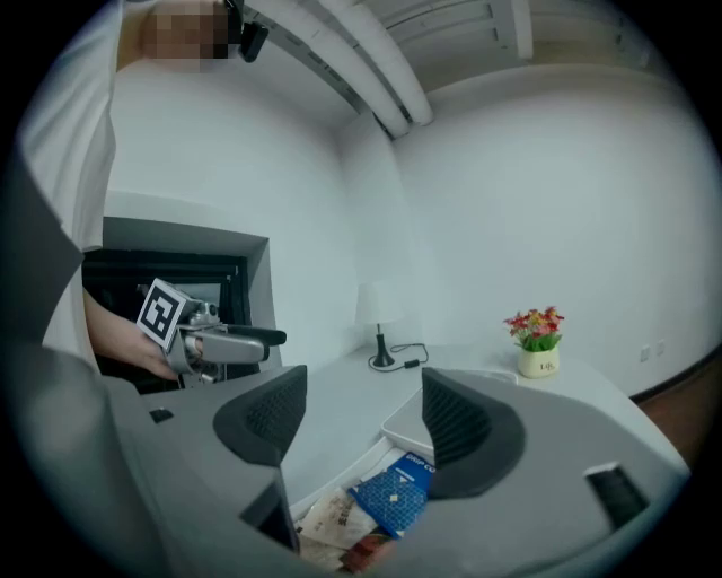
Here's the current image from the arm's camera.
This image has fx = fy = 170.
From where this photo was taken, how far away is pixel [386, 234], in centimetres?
About 103.2 centimetres from the camera.
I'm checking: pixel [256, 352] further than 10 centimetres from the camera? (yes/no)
Yes
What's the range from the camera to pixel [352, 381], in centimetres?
Approximately 59.1 centimetres.
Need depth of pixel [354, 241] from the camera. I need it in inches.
About 45.6 inches from the camera.
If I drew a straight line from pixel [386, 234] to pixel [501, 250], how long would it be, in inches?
27.6 inches
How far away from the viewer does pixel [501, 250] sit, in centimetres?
81.2 centimetres or so.
